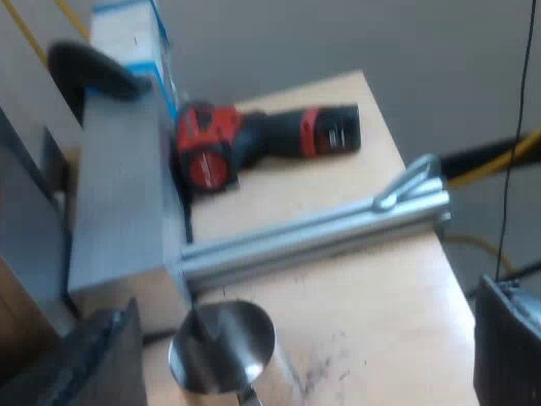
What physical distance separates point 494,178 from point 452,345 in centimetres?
132.2

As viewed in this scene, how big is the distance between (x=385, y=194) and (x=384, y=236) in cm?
4.0

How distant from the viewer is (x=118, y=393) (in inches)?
3.83

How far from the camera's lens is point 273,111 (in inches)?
29.28

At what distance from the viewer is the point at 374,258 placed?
1.806 feet

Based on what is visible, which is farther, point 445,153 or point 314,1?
point 445,153

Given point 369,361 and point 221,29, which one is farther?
point 221,29

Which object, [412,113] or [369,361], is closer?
[369,361]

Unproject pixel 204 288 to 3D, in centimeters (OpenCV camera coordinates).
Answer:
(-5.9, 7.6, 56.1)

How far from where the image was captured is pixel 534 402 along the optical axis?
90 mm

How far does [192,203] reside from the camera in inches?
25.71

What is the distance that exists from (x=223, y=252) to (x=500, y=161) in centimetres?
63.5

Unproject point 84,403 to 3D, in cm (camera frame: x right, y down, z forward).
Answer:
(-2.4, 2.6, 8.3)

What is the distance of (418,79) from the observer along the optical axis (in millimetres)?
1433

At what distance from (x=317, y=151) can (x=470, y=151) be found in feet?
3.422

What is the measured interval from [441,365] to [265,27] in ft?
3.186

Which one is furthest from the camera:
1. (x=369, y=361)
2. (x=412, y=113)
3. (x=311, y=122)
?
(x=412, y=113)

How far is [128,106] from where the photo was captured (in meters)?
0.667

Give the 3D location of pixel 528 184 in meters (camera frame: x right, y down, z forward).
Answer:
(0.683, -0.049, 1.652)

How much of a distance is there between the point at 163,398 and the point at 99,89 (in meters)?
0.360

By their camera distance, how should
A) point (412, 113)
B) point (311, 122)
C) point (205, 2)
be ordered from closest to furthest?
point (311, 122) → point (205, 2) → point (412, 113)

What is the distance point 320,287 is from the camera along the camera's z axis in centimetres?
54.1

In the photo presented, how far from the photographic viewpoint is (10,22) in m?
1.128
